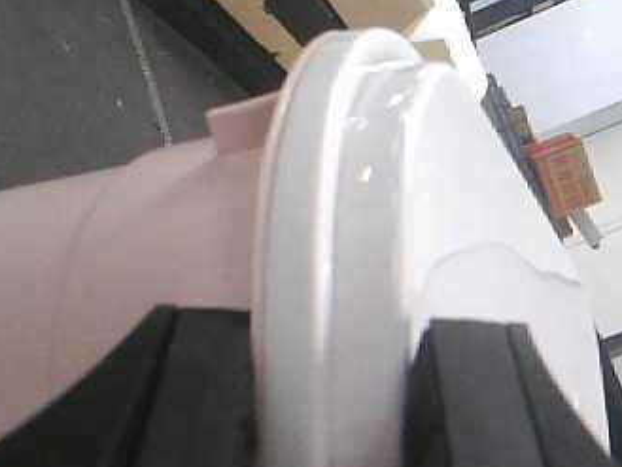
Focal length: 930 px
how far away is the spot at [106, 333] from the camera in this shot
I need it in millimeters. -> roughly 169 millimeters
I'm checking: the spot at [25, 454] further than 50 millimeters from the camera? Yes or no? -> yes
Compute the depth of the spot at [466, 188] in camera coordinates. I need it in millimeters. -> roughly 153 millimeters
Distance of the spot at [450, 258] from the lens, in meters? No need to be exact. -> roughly 0.14 meters
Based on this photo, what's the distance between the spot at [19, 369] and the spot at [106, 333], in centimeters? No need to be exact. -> roughly 2 centimeters
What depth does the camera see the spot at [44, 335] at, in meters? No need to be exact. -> roughly 0.18 meters
